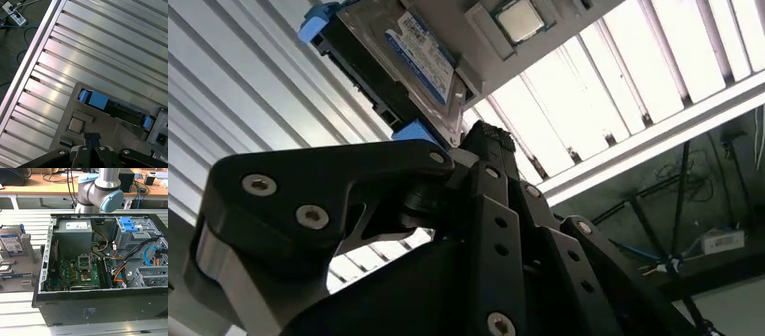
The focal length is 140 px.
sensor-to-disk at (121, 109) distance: 222 millimetres
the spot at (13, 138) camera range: 361 millimetres
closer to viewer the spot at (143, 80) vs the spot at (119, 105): the spot at (119, 105)
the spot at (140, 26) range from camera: 392 millimetres
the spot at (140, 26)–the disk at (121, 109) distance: 284 millimetres
